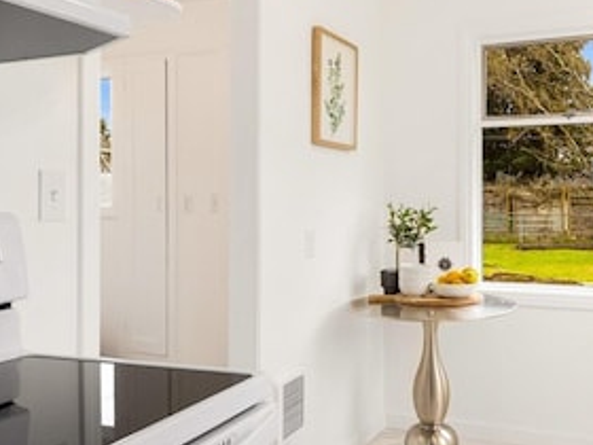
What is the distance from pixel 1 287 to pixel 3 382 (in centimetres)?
19

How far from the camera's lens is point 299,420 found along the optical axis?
8.84ft

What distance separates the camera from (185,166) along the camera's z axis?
4.25 meters

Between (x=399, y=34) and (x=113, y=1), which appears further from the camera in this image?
(x=399, y=34)

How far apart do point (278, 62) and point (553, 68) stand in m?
1.55

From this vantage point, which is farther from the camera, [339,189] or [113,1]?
[339,189]

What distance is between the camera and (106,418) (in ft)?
2.97

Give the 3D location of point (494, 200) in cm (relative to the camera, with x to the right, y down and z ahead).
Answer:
(105, -12, 341)

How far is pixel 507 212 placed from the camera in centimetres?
339

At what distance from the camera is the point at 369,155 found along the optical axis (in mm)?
3375

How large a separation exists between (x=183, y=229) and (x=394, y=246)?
146 centimetres

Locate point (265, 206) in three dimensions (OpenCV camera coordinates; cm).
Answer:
(-10, -6, 246)

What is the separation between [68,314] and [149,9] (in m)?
0.70

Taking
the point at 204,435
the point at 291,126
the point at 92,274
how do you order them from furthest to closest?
the point at 291,126 → the point at 92,274 → the point at 204,435

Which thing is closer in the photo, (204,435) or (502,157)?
(204,435)

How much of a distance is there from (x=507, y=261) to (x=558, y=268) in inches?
10.3

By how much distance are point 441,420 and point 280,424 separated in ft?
2.63

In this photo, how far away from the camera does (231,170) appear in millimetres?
2475

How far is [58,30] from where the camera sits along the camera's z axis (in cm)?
114

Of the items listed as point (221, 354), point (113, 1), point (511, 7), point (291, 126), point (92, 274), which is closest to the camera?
point (113, 1)

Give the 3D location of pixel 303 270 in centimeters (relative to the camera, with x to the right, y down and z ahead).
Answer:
(4, 19, 274)

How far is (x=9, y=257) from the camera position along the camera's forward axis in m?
1.28

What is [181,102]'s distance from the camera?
425cm
